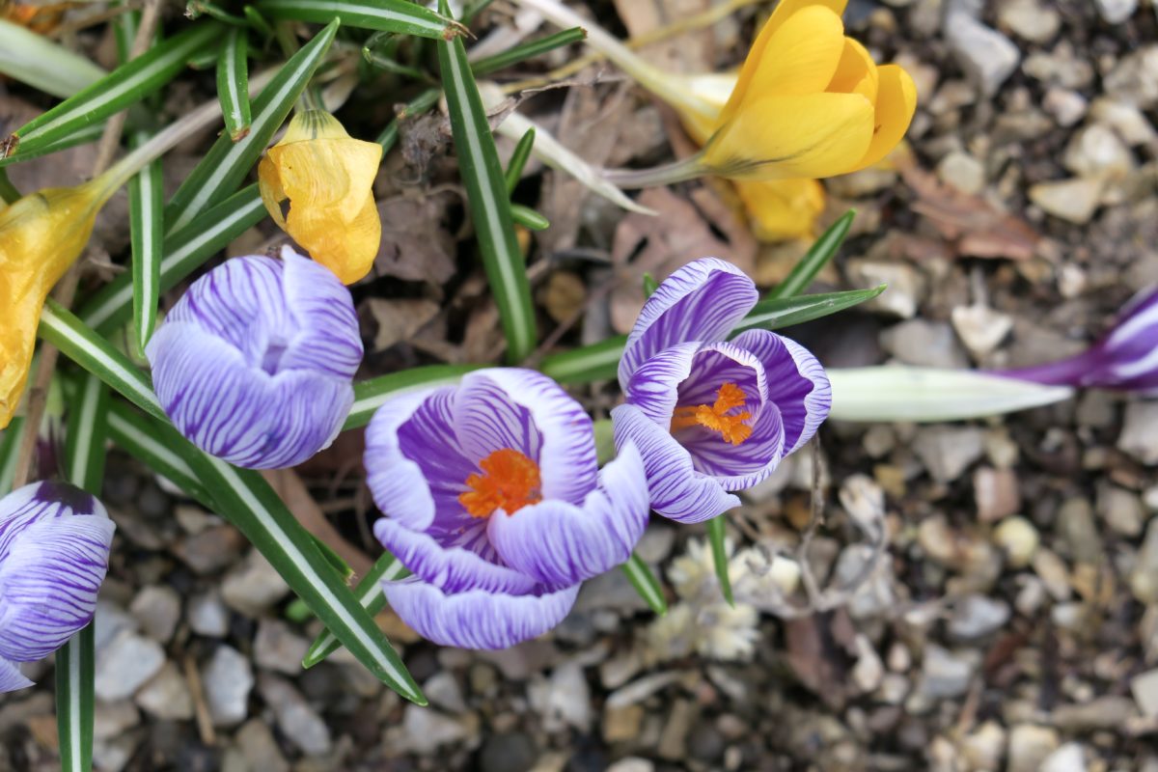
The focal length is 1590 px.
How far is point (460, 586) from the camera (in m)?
0.25
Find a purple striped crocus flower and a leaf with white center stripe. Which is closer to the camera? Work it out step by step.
Purple striped crocus flower: at (498, 505), depth ≈ 26.8 cm
Leaf with white center stripe: at (244, 506), depth ≈ 30.1 cm
Comparison: 26.8 < 30.1
Answer: purple striped crocus flower
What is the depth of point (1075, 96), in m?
0.42
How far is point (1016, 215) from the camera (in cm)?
42.0
